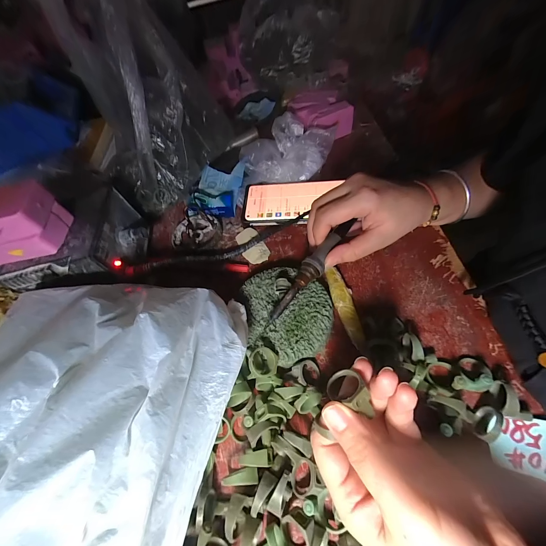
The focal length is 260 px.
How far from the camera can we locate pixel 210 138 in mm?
389

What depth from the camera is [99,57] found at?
0.275 metres

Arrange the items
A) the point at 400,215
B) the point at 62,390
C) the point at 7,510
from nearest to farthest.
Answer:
1. the point at 7,510
2. the point at 62,390
3. the point at 400,215

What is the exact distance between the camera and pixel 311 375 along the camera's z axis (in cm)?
25.1

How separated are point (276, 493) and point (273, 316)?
13.1cm

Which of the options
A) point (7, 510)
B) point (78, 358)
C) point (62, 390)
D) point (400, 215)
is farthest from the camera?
point (400, 215)

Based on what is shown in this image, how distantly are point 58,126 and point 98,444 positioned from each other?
0.446 meters

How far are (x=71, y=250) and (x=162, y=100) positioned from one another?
0.677ft

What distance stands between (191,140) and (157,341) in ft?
0.961

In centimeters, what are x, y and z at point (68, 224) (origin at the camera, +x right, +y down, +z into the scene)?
(-21.6, -5.1, 28.0)

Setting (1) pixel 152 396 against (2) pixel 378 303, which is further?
(2) pixel 378 303

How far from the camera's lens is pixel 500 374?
0.232m

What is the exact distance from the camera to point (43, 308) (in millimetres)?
213

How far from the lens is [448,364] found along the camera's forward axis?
0.234 meters

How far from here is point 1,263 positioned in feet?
0.880

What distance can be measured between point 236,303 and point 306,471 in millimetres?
152

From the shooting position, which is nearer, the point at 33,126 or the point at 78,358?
the point at 78,358

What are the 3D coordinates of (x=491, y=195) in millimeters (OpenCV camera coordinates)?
(262, -93, 317)

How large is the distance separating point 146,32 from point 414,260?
15.46 inches

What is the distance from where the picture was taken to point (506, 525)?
0.142m

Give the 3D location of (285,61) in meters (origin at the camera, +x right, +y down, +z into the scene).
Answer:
(0.023, -0.373, 0.467)

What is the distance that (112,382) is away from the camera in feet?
0.539
